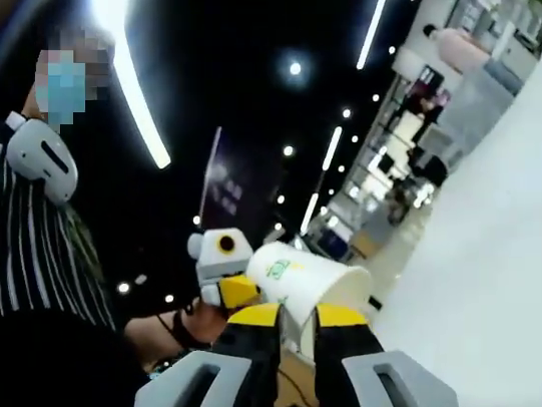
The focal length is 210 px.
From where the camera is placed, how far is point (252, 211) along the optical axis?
0.78 meters

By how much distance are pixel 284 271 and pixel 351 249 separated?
5673 millimetres

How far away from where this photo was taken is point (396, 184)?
479.1 cm

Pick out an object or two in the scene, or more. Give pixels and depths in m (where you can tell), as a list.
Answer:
- striped shirt (19, 247)
- white tabletop (505, 267)
- paper cup (310, 277): 0.124 m

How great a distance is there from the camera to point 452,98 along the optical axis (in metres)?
0.67

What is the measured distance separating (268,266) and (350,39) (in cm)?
380.4

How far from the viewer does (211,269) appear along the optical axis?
0.25 metres

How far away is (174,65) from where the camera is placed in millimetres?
1562

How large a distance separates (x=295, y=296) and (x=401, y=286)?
0.67 meters

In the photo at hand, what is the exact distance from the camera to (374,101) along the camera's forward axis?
14.455ft

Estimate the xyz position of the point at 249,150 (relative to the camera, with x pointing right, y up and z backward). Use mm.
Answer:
(-74, 180, -711)

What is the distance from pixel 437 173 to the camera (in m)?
3.38

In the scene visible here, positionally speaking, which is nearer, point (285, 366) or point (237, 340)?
point (237, 340)

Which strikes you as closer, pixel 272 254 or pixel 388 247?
pixel 272 254

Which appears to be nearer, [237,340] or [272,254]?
[237,340]

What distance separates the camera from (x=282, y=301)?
126 mm

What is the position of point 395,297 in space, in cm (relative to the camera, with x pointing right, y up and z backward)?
(40.6, -31.4, -56.9)

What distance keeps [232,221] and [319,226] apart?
5.37 metres
